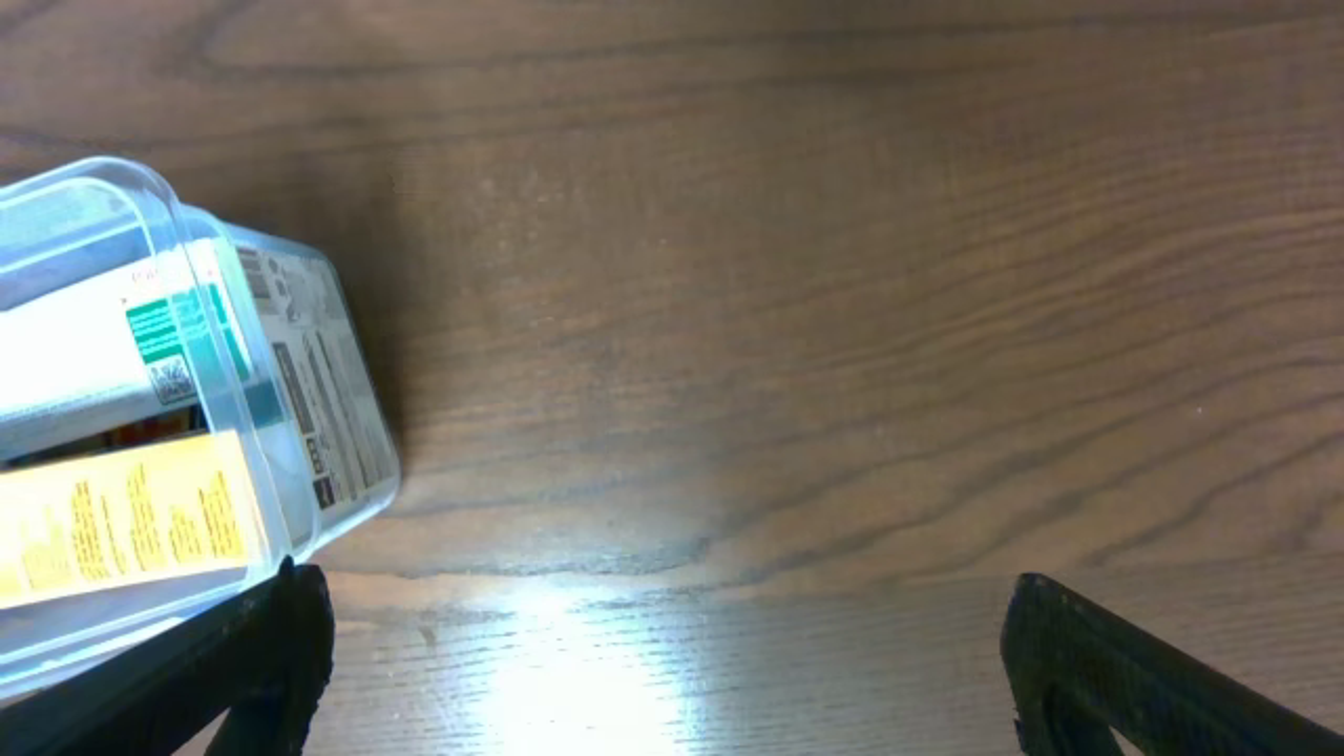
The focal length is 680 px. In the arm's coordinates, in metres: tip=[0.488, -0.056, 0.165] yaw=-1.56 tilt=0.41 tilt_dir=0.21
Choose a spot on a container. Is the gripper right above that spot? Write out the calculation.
Container: pixel (175, 316)
Spot straight below the gripper: (704, 455)
Gap right in the image ≈ -0.143 m
Gap up in the image ≈ 0.049 m
Image right, in the arm's axes = (cos(yaw), sin(yaw)) = (cos(-1.56), sin(-1.56)) = (0.011, -1.000)
Image up, in the arm's axes = (-sin(yaw), cos(yaw)) = (1.000, 0.011)
Move = gap right × image right + gap up × image up = -0.143 × (0.011, -1.000) + 0.049 × (1.000, 0.011) = (0.047, 0.144) m
Target = tip + move = (0.488, -0.056) + (0.047, 0.144) = (0.535, 0.088) m
Length of the move = √(0.047² + 0.144²) = 0.151 m
Lined up (within 0.02 m)? 0.151 ≥ 0.02, so no
